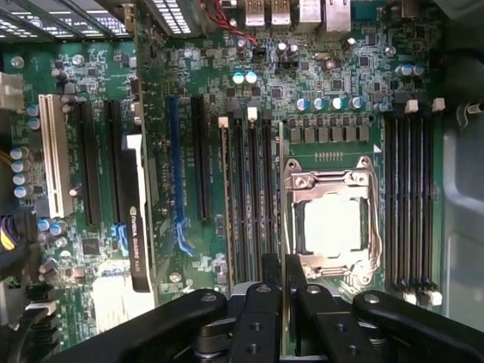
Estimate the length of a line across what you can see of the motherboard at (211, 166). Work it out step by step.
Actual size: about 31.5 cm
Edge pixels: (16, 189), (440, 140)
Apparent size = sqrt((440 - 16)^2 + (189 - 140)^2) = 427 px
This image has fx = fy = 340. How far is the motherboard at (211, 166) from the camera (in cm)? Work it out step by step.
Distance = focal length * actual size / apparent size = 340 * 31.5 / 427 = 25.1 cm
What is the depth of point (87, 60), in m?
0.241
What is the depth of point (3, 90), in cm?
21.7
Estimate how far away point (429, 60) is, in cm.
25.6
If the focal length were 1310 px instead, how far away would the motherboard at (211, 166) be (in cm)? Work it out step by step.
Distance = focal length * actual size / apparent size = 1310 * 31.5 / 427 = 96.6 cm
